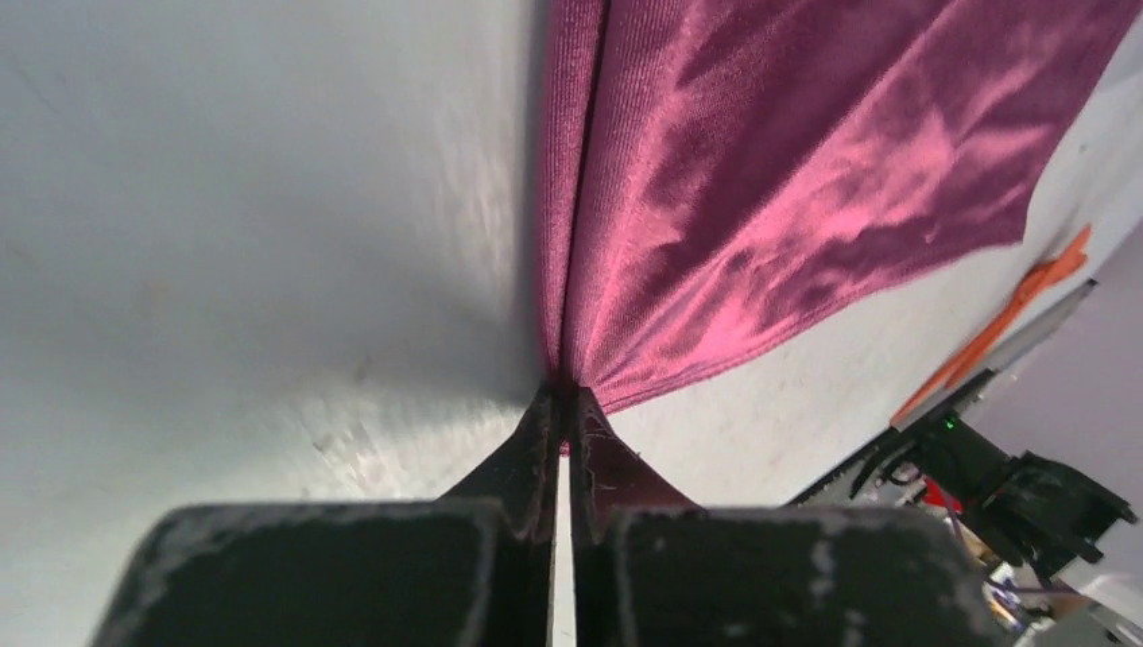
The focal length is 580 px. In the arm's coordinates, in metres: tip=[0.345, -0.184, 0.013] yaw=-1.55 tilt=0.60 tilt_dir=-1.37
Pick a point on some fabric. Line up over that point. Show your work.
Fabric: at (799, 144)
Spot straight below the gripper: (562, 388)
Offset right in the picture: about 0.066 m
Offset up in the picture: about 0.052 m
Picture right, in the arm's axes = (cos(yaw), sin(yaw)) = (cos(-1.55), sin(-1.55)) = (0.021, -1.000)
Picture up, in the arm's axes = (-sin(yaw), cos(yaw)) = (1.000, 0.021)
Move = offset right * picture right + offset up * picture up = 0.066 * (0.021, -1.000) + 0.052 * (1.000, 0.021) = (0.053, -0.065) m
New position = tip + move = (0.345, -0.184) + (0.053, -0.065) = (0.398, -0.249) m
Length of the move = sqrt(0.053^2 + (-0.065)^2) = 0.084 m
Already lined up (within 0.02 m)? 0.084 >= 0.02, so no
